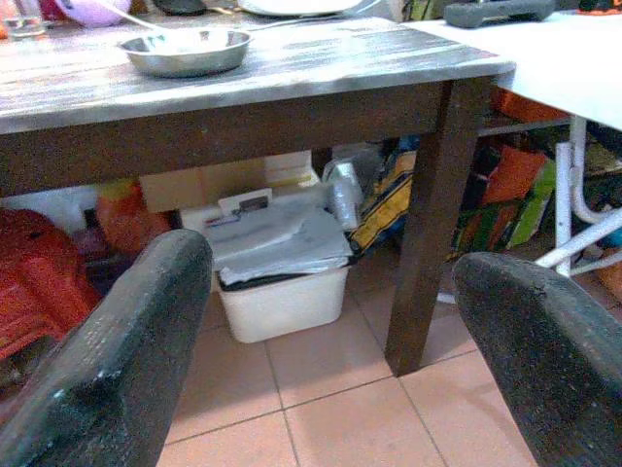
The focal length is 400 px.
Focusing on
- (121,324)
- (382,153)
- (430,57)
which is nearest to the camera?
(121,324)

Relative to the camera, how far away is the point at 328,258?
3.011 feet

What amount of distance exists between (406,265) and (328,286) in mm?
251

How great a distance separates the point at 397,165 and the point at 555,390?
92.0 centimetres

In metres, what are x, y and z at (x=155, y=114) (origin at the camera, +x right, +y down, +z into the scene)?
(-0.154, -0.117, 0.387)

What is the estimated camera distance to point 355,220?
42.35 inches

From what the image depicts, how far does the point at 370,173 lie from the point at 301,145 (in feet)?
2.298

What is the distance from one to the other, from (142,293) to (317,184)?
1.049 metres

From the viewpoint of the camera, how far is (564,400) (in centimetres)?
6.6

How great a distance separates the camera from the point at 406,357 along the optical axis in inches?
35.74

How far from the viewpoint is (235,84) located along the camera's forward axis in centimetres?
42.0

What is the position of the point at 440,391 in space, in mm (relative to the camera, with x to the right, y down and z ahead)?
(293, 363, 907)

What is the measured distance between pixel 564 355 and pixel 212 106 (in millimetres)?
396

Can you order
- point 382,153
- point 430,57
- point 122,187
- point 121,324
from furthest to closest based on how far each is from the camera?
point 382,153 > point 122,187 > point 430,57 > point 121,324

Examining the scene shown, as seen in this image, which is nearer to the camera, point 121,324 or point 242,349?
point 121,324

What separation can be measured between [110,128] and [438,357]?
0.878 m

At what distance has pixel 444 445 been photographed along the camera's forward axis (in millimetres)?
818

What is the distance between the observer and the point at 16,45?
2.030 feet

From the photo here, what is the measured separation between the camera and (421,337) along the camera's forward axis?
34.34 inches

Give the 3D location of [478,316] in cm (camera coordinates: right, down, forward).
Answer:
(3.9, 2.0, 9.4)

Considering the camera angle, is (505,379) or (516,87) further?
(516,87)

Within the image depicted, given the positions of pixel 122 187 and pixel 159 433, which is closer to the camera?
pixel 159 433

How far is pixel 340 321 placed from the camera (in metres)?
1.070
